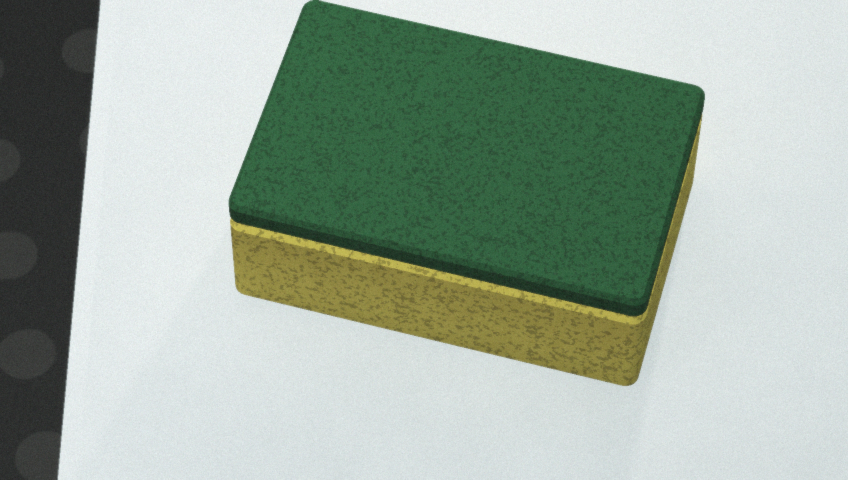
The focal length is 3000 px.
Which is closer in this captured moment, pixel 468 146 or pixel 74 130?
pixel 468 146

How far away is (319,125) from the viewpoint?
62.1 cm

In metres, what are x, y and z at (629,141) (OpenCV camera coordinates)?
(0.042, -0.020, 0.620)

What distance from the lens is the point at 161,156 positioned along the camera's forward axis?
0.659 m

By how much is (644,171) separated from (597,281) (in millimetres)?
29

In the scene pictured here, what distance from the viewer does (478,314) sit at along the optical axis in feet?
2.024

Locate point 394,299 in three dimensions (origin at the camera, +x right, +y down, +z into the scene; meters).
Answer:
(-0.006, 0.012, 0.621)

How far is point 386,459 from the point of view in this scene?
61.6 centimetres

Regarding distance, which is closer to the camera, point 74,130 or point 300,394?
point 300,394

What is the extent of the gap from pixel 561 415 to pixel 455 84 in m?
0.072

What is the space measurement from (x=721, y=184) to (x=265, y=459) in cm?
12.0

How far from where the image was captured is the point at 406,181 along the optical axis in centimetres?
61.4

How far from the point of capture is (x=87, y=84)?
128.0cm

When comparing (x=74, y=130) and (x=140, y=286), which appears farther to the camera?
(x=74, y=130)

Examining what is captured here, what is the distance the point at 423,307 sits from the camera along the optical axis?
0.621 m

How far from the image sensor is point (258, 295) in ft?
2.082

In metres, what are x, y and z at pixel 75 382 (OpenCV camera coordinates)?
(-0.073, 0.030, 0.626)

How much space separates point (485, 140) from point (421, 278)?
0.106 feet

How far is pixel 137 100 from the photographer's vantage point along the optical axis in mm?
667

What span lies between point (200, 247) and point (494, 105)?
2.85 inches

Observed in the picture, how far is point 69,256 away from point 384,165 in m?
0.630
